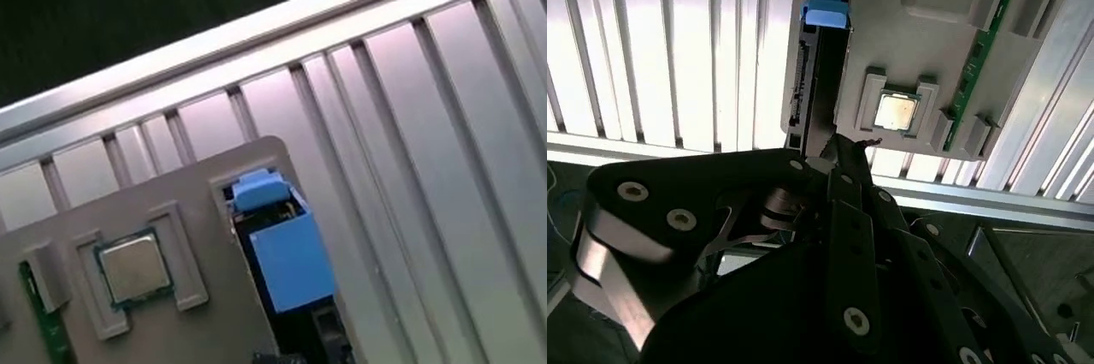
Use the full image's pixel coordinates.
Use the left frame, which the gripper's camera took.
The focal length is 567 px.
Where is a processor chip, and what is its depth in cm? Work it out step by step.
Position in the image: (130, 270)
Edges: (125, 240), (144, 298)
Apparent size = √((144 - 125)² + (298 - 240)²) = 61 px
True size ≈ 3.4 cm
Depth = focal length · true size / apparent size = 567 · 3.4 / 61 = 31.6 cm
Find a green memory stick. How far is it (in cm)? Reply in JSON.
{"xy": [59, 350], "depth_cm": 30.3}
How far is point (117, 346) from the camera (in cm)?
32.1
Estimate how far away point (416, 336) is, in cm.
33.0
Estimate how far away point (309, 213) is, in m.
0.18
